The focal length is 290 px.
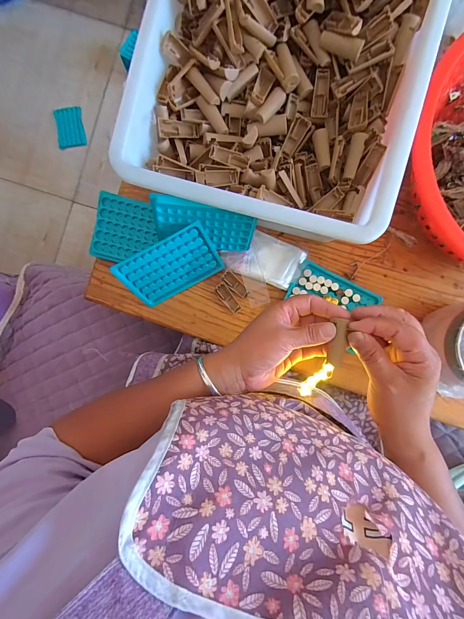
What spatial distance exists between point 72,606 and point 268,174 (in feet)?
1.29

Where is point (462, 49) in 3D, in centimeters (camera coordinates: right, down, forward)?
(25.5, -28.3, 34.4)

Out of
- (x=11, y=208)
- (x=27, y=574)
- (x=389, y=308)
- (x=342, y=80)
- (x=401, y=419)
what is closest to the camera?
(x=27, y=574)

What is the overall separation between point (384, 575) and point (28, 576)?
186 millimetres

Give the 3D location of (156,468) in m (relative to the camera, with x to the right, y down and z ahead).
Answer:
(-0.047, 0.100, 0.176)

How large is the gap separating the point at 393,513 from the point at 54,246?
1152 millimetres

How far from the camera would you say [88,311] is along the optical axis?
0.57m

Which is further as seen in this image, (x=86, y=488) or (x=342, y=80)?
(x=342, y=80)

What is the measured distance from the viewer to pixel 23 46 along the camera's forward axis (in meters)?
1.05

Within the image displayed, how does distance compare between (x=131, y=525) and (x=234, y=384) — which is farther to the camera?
(x=234, y=384)

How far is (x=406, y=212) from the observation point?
45.0cm

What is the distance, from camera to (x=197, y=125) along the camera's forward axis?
1.309 feet

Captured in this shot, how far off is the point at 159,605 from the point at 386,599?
0.388 ft

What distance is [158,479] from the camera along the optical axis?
0.17 meters

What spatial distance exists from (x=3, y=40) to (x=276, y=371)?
1.42 metres

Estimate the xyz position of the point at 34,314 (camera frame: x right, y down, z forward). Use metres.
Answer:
(-0.375, 0.014, 0.574)

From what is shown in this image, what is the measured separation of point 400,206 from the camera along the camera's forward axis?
1.507ft

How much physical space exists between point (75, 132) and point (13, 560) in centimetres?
121.0

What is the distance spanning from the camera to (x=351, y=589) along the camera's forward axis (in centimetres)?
14.1

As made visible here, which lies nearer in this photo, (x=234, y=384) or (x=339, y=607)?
(x=339, y=607)

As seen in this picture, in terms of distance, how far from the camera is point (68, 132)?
1.04m

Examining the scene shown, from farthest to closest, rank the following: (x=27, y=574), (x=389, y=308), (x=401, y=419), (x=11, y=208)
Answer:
1. (x=11, y=208)
2. (x=389, y=308)
3. (x=401, y=419)
4. (x=27, y=574)

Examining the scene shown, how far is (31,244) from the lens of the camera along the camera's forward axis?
1.02 meters
